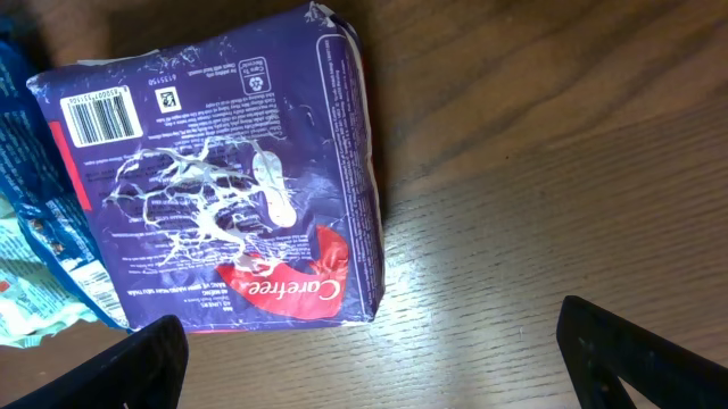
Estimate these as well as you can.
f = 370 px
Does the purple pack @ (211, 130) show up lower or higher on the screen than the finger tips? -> higher
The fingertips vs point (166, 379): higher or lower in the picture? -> higher
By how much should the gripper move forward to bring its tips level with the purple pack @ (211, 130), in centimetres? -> 5.8
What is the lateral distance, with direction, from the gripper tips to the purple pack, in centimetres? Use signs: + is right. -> -5.4
